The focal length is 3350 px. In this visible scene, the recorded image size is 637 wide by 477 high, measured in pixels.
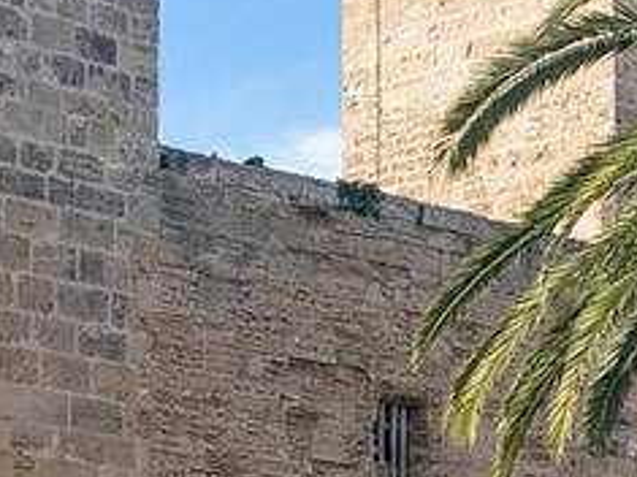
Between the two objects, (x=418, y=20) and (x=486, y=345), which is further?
(x=418, y=20)

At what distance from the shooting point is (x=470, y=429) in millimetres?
14037

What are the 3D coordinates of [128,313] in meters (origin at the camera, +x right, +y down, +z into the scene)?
(-0.83, 0.33, 14.94)

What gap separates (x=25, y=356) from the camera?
47.3 ft

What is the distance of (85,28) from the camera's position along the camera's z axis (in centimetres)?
1497

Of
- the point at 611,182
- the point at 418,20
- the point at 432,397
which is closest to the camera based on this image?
the point at 611,182

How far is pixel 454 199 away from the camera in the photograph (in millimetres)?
19246

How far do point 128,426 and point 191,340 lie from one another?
23.9 inches

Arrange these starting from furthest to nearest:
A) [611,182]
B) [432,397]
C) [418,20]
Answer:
[418,20] → [432,397] → [611,182]

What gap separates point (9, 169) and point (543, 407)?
2.88m

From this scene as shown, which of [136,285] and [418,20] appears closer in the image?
[136,285]

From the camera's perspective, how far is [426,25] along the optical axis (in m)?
19.5

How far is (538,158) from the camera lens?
18914 mm

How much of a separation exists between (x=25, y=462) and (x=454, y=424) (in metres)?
1.83

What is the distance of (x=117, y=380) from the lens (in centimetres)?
1480

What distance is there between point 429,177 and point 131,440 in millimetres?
4671

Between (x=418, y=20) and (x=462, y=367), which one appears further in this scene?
(x=418, y=20)

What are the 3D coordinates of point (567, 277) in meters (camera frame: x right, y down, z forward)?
(1.04, 0.16, 13.96)

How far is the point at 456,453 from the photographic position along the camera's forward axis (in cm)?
1645

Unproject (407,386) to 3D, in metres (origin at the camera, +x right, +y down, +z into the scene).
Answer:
(0.44, 0.72, 16.34)

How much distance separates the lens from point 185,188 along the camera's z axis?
15.3m

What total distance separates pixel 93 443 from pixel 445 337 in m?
2.70

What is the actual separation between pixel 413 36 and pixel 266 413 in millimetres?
4610
